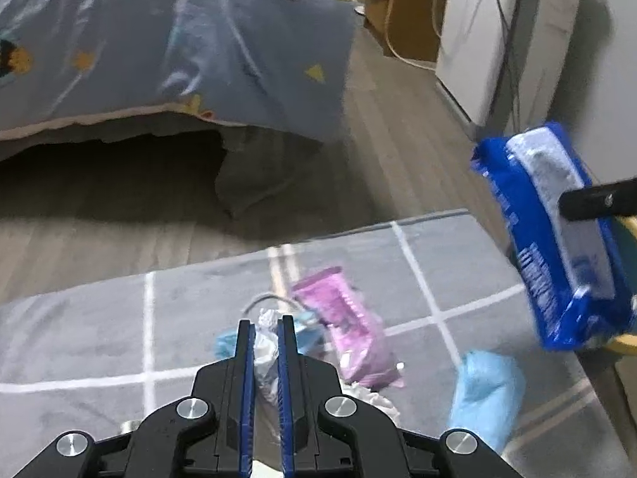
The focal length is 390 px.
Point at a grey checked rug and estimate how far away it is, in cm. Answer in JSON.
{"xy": [77, 350], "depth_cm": 29.5}
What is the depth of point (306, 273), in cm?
35.5
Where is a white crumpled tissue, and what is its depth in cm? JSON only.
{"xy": [266, 362], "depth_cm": 10.4}
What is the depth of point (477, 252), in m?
0.365
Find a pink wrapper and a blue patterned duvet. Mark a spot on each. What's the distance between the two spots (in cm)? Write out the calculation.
Pink wrapper: at (344, 324), depth ≈ 29.9 cm
Blue patterned duvet: at (91, 32), depth ≈ 54.7 cm
Difference in the image plane ≈ 54.9 cm
Depth difference = 54.7 - 29.9 = 24.8 cm
Distance = √(difference in the image plane² + depth difference²) = √(54.9² + 24.8²) = 60.2 cm
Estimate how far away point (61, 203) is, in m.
0.785
